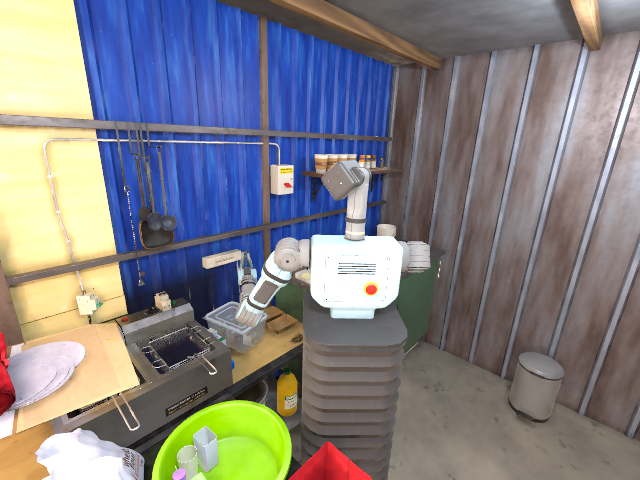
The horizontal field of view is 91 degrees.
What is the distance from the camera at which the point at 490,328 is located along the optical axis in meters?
2.429

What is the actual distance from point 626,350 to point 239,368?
2270mm

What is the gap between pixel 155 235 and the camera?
140.3 cm

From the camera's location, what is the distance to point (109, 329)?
121.4 centimetres

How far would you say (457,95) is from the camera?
226.1 cm

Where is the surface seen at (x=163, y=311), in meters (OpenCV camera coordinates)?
(-0.691, 0.316, 1.390)

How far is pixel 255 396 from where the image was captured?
1771 millimetres

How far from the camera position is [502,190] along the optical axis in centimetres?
218.6

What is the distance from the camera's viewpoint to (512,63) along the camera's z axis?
200.5cm

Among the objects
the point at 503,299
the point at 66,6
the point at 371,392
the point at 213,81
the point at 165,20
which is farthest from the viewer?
the point at 503,299

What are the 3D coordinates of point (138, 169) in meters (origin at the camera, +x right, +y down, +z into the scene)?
(-0.724, -0.281, 1.256)

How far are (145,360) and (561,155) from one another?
2.458 meters

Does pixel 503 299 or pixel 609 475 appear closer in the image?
pixel 609 475

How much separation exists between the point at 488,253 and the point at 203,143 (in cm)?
206.4

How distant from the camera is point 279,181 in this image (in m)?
1.837

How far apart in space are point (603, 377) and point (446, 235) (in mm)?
1314

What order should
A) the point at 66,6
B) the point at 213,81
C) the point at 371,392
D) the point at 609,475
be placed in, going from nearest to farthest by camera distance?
the point at 371,392
the point at 66,6
the point at 213,81
the point at 609,475

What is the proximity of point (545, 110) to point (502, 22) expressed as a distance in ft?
2.185

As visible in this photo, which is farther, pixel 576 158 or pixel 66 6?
pixel 576 158

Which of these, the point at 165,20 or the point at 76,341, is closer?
the point at 76,341

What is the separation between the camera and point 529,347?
2.267 m

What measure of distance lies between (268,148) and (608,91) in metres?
1.910

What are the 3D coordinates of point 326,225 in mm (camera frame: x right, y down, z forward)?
(49, -110, 2389)
